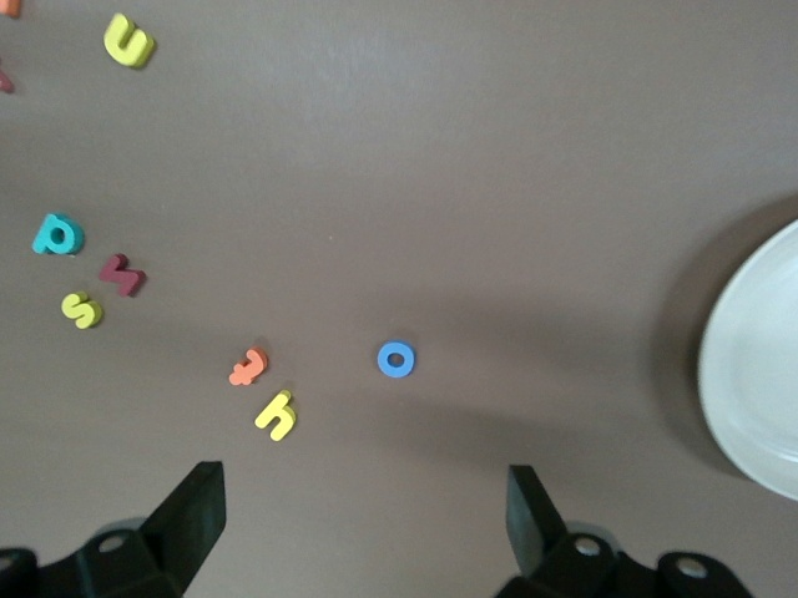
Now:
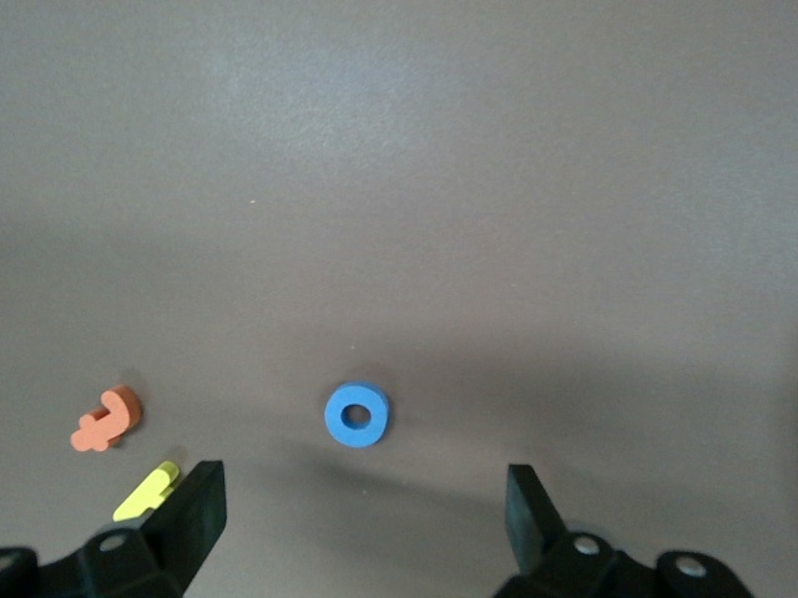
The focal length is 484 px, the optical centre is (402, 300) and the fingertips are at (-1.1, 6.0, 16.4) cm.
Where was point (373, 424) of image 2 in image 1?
[406, 364]
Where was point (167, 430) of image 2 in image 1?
[283, 371]
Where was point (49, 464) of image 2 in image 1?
[217, 393]
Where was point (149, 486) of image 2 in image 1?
[275, 404]
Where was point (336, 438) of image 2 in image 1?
[385, 372]
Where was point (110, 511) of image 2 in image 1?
[251, 420]
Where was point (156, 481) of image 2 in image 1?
[279, 400]
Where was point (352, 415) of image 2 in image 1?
[393, 359]
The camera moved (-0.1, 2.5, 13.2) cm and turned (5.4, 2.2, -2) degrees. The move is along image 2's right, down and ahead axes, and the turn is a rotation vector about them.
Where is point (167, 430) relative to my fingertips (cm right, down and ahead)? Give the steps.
Same point in image 1: (283, 371)
Lens distortion: small
Corrected for the turn = (283, 371) rotated by (-5.4, -2.2, 2) degrees = (257, 415)
Parallax in x = 257 - 167 = 90 px
Pixels from centre = 257 - 402 = -145 px
Depth = (focal length · move right - pixels from centre · move ahead) / parallax = (484 · (-0.1) - (-145) · 13.2) / 90 = (-48.4 - (-1914)) / 90 = 1865.6 / 90 = 20.7 cm
Right of the camera = (x - centre x) · depth / focal length = (167 - 402) · 20.7 / 484 = -10.1 cm
Down from the camera = (y - centre y) · depth / focal length = (430 - 300) · 20.7 / 484 = 5.6 cm
From the fingertips = (right, down, depth) - fingertips = (-10.1, 5.6, 20.7) - (-1.1, 6.0, 16.4) = (-9.0, -0.4, 4.3) cm
If I closed now, would that point be between the fingertips? no
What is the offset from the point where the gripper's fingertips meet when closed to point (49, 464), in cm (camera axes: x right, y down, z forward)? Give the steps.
Same point in image 1: (217, 393)
Lens distortion: small
Corrected for the turn = (217, 393) rotated by (-5.4, -2.2, 2) degrees = (187, 436)
Parallax in x = 187 - 49 = 138 px
Pixels from centre = 187 - 402 = -215 px
Depth = (focal length · move right - pixels from centre · move ahead) / parallax = (484 · (-0.1) - (-215) · 13.2) / 138 = (-48.4 - (-2838)) / 138 = 2789.6 / 138 = 20.2 cm
Right of the camera ≈ -14.9 cm
Down from the camera ≈ 6.9 cm
From the fingertips = (right, down, depth) - fingertips = (-14.9, 6.9, 20.2) - (-1.1, 6.0, 16.4) = (-13.8, 0.9, 3.8) cm
If I closed now, would that point be between the fingertips? no
